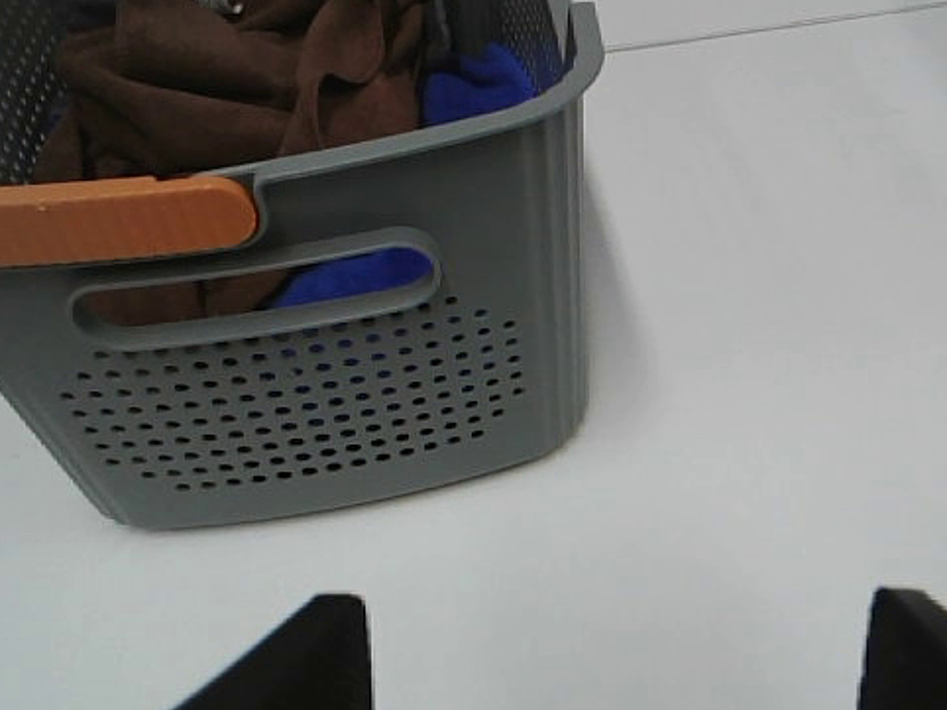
the towel at x=205, y=75 horizontal side vs hand	Left.
the orange grip at x=116, y=223 left-right relation to gripper	Left.
jaw tips to the towel at x=205, y=75 forward along the gripper's pointing direction	14.6 in.
fingertips to the orange grip at x=116, y=223 along approach axis	7.5 in.
the towel at x=205, y=75 up/down from approach axis (gripper frame)	Up by 2.1 in.
